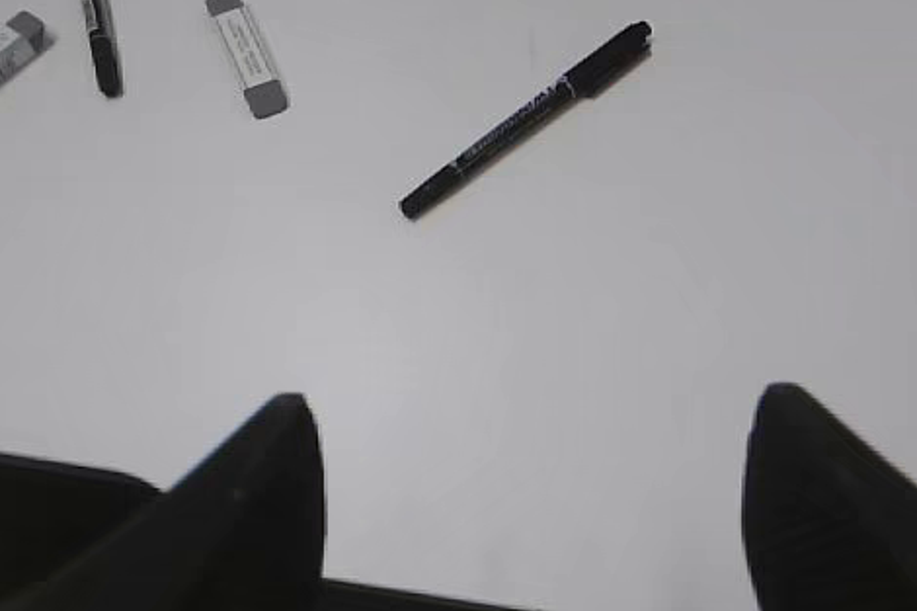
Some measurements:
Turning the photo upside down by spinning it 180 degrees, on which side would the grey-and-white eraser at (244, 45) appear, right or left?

right

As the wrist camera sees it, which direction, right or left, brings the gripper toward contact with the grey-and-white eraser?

left

